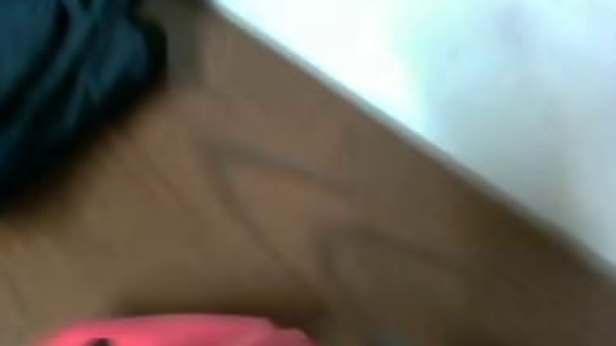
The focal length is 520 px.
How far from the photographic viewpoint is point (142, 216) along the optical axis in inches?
12.53

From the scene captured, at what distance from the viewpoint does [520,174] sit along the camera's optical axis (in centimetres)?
35.8

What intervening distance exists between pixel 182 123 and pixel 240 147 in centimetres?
4.4

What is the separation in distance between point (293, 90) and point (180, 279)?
0.163m

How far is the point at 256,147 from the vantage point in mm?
359

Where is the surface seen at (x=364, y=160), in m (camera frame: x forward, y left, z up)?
(0.372, -0.038, 0.009)

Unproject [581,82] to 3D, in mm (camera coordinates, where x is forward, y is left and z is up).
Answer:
(290, -139, 46)

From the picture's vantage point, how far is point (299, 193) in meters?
0.349

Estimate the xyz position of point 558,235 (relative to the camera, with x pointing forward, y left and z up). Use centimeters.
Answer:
(37.3, -16.6, -4.2)

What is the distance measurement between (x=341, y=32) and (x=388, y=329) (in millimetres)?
193

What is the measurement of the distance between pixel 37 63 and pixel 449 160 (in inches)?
10.76

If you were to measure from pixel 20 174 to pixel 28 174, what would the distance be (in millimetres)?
15

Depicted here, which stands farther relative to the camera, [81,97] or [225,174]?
[225,174]

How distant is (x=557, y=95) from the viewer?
30.3 centimetres

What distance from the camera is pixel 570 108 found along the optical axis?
0.999ft

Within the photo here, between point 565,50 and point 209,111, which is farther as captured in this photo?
point 209,111

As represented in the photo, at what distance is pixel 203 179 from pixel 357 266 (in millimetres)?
114

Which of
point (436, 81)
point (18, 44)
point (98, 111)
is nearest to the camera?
point (18, 44)

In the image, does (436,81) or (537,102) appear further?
(436,81)

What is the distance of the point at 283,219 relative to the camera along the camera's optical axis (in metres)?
0.338

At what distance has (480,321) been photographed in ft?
1.092

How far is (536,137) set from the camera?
0.330 metres

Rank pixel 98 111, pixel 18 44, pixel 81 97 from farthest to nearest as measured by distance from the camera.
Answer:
pixel 98 111 > pixel 81 97 > pixel 18 44
